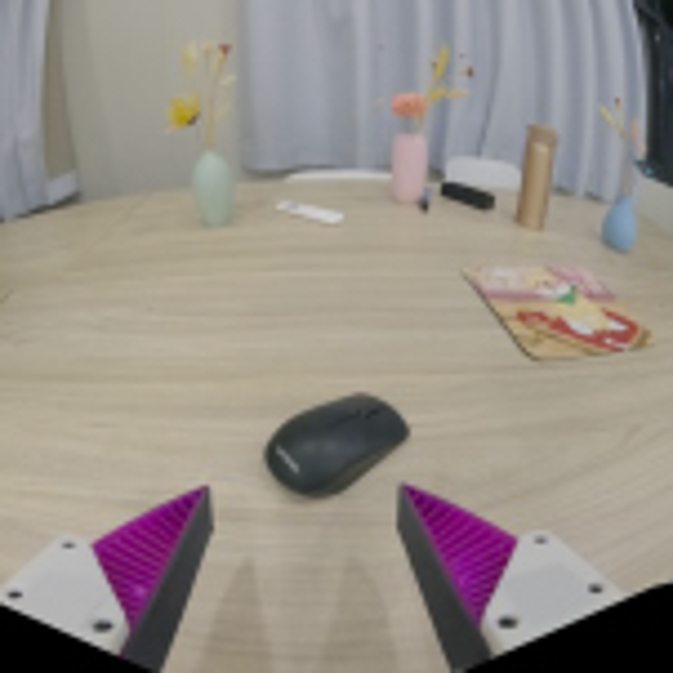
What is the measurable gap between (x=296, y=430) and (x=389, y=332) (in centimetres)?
18.6

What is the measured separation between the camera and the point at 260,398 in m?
0.325

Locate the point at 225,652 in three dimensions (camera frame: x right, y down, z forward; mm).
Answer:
(-59, 177, 156)

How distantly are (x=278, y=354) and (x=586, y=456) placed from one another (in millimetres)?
302

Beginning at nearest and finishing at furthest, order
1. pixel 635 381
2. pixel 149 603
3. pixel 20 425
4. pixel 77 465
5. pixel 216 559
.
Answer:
pixel 149 603
pixel 216 559
pixel 77 465
pixel 20 425
pixel 635 381

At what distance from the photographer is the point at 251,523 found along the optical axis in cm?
23.1

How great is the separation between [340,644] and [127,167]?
1.508 meters

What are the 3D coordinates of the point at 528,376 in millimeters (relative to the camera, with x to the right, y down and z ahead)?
(191, 38, 354)

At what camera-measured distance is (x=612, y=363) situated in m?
0.371

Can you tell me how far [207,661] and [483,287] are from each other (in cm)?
49.4

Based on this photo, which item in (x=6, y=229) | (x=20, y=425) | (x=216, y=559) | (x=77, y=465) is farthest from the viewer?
(x=6, y=229)

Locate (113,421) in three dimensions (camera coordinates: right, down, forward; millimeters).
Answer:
(-191, 73, 292)

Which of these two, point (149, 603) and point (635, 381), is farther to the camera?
point (635, 381)

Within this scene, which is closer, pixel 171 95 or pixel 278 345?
pixel 278 345

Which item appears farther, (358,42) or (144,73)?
(144,73)

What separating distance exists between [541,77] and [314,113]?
89.7 cm

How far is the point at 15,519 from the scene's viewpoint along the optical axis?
196 millimetres

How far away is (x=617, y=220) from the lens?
62.9 cm

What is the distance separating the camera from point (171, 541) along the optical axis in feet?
0.350

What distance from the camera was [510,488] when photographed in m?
0.254

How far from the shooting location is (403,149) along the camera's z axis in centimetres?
68.7

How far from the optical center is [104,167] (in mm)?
1170

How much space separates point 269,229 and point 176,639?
1.955ft
